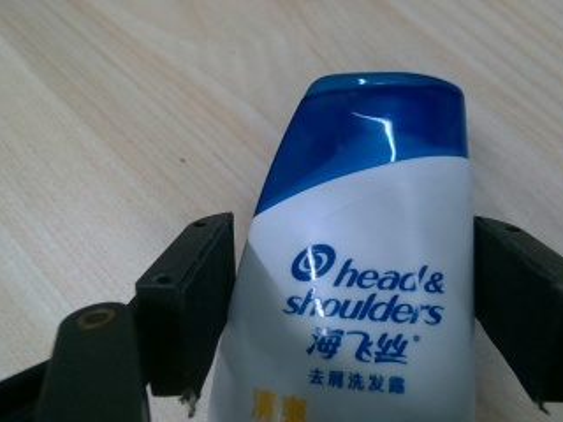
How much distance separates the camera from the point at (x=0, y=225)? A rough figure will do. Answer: The depth is 13 cm.
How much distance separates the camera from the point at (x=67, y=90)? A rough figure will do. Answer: The depth is 14 cm.
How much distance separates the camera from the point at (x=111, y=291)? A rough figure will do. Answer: The depth is 12 cm.
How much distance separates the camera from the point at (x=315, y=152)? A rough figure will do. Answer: The depth is 8 cm.
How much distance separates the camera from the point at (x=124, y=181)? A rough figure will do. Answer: The depth is 13 cm.
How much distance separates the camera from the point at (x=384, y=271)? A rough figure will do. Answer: The depth is 8 cm.
